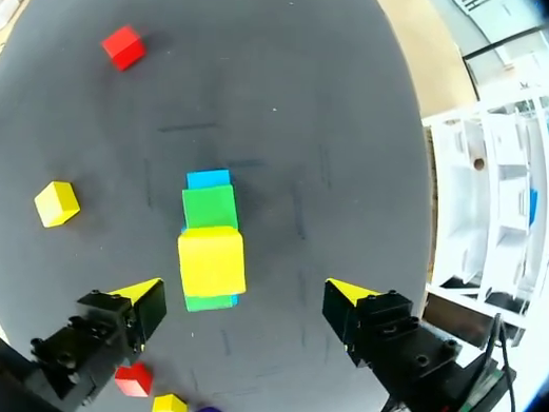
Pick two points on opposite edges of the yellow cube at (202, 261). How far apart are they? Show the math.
Physical span: about 3.0 cm
Edges: (180, 263), (243, 259)
Span in pixels = sqrt((243 - 180)^2 + (263 - 259)^2) = 63 px
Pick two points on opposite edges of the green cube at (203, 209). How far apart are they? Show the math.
Physical span: about 3.0 cm
Edges: (185, 211), (235, 206)
Span in pixels = sqrt((235 - 185)^2 + (211 - 206)^2) = 50 px
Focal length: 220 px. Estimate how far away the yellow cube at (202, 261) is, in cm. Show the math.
Depth = focal length * physical span / span in pixels = 220 * 3.0 / 63 = 10.5 cm
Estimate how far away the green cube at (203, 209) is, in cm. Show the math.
Depth = focal length * physical span / span in pixels = 220 * 3.0 / 50 = 13.2 cm
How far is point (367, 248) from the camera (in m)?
0.217
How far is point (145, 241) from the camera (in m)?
0.177
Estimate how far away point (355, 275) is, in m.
0.215
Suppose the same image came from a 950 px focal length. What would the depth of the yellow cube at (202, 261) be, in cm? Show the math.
Depth = focal length * physical span / span in pixels = 950 * 3.0 / 63 = 45.2 cm
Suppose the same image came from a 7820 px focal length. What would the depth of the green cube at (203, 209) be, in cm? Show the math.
Depth = focal length * physical span / span in pixels = 7820 * 3.0 / 50 = 469.2 cm
